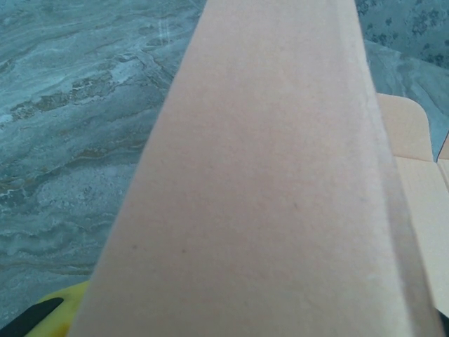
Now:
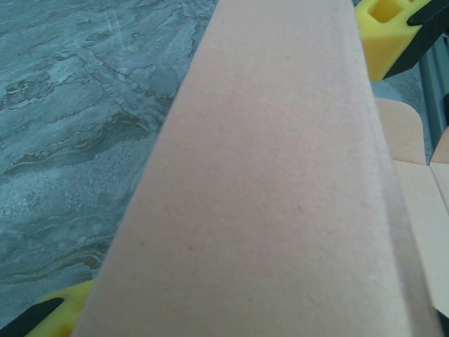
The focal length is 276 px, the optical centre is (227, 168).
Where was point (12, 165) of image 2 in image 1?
[72, 158]
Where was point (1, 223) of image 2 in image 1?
[60, 213]
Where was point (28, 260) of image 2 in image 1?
[81, 253]
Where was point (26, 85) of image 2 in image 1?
[90, 82]
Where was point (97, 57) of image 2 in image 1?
[156, 61]
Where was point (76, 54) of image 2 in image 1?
[137, 57]
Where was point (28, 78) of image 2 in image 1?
[92, 77]
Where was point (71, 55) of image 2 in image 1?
[132, 57]
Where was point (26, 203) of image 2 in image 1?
[83, 196]
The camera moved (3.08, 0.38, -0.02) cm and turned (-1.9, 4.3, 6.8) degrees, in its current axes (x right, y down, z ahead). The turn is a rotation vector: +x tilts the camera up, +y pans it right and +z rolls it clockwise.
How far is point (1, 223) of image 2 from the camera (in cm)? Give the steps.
Same point in image 1: (60, 213)
Lens distortion: small
Corrected for the turn = (60, 213) rotated by (1.9, -4.3, -6.8) degrees = (38, 227)
Shift in x = 38 - 1 = 37 px
Pixels from centre = 38 - 227 = -189 px
Depth = (focal length * move right - pixels from centre * move ahead) / shift = (276 * 3.08 - (-189) * (-0.02)) / 37 = (850.08 - 3.78) / 37 = 846.3 / 37 = 22.9 cm
